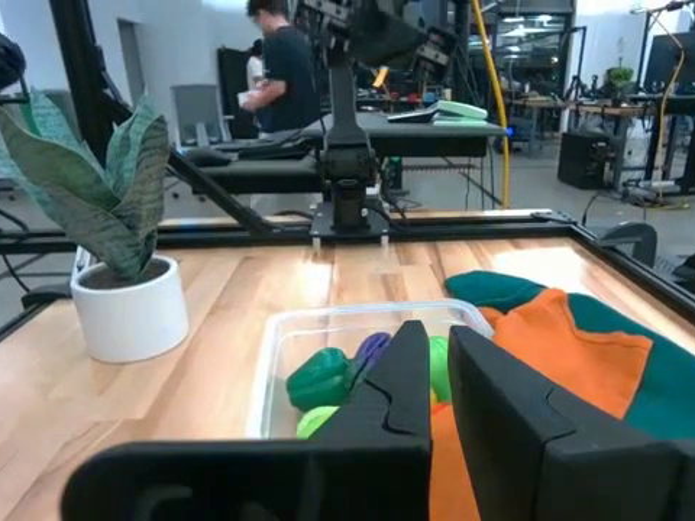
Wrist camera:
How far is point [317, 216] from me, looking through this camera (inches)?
32.4in
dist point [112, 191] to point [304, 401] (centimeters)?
23.6cm
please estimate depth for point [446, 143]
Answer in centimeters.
105.4cm
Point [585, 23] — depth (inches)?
185.1in
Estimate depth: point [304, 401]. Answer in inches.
13.8in
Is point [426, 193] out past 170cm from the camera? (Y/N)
Y
